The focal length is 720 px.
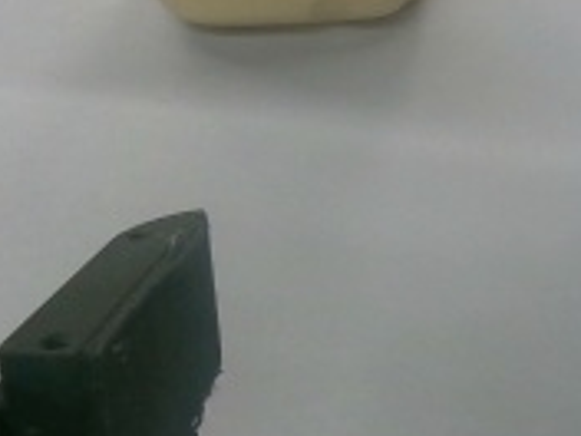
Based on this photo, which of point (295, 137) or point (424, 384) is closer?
point (424, 384)

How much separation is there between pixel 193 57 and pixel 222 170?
0.151 ft

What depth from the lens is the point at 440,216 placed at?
17.3 cm

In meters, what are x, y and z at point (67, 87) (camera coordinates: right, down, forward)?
(-0.062, -0.037, 0.222)

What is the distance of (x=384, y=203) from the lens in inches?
6.99

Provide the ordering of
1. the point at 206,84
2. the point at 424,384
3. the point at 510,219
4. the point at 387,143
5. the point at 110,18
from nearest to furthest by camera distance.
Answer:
the point at 424,384 < the point at 510,219 < the point at 387,143 < the point at 206,84 < the point at 110,18

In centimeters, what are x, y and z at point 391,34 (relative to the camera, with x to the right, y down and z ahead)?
(3.1, -5.4, 21.5)

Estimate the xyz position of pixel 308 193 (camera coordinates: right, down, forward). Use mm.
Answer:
(5, -6, 184)

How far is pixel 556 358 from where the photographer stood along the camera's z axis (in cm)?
14.6

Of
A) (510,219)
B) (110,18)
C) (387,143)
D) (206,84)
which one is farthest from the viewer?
(110,18)

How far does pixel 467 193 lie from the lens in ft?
0.575

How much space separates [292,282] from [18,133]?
3.70 inches

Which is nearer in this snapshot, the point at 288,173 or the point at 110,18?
the point at 288,173

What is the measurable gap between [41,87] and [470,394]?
0.501 feet

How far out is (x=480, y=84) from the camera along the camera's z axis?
0.197 metres

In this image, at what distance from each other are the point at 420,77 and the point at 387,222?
51mm

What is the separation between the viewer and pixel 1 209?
196mm

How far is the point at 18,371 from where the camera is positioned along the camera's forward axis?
0.074 metres

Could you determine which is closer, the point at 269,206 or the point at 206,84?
the point at 269,206

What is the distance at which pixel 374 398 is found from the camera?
0.148m

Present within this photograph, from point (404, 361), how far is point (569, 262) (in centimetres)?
4.6

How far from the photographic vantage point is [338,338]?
0.518ft
